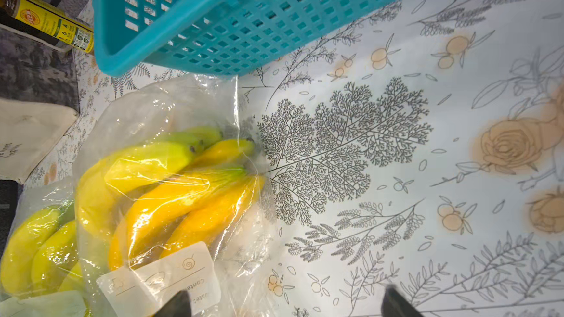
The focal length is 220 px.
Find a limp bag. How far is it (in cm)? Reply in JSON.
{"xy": [175, 229], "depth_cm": 18.0}
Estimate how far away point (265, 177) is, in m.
0.207
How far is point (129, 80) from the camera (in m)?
0.346
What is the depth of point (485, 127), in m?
0.133
